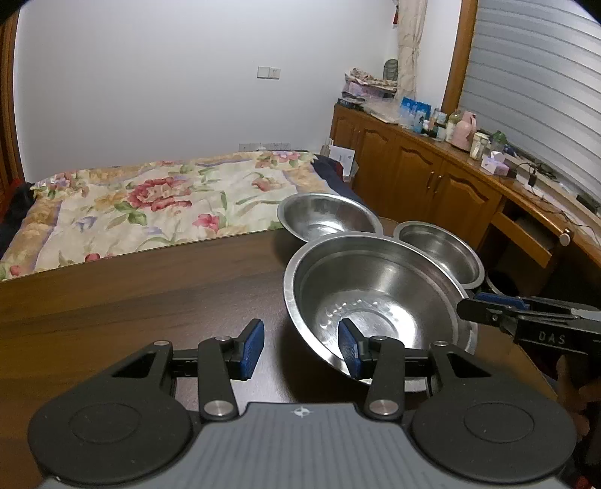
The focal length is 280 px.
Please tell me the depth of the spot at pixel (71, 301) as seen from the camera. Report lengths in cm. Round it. 22cm
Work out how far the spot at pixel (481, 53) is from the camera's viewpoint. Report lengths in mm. 1154mm
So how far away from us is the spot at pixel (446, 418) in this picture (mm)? 51mm
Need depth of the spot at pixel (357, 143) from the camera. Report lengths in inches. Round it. 74in
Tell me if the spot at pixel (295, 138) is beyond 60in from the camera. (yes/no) yes
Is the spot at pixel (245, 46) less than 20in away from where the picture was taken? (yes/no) no
